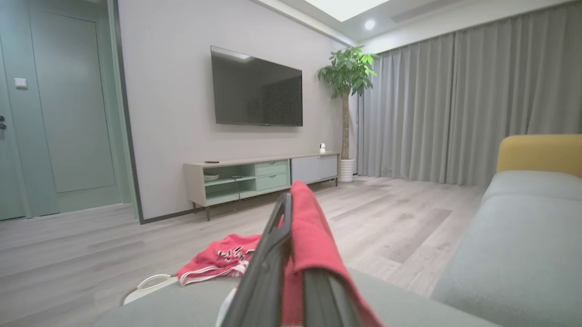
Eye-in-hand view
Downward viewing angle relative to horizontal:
6°
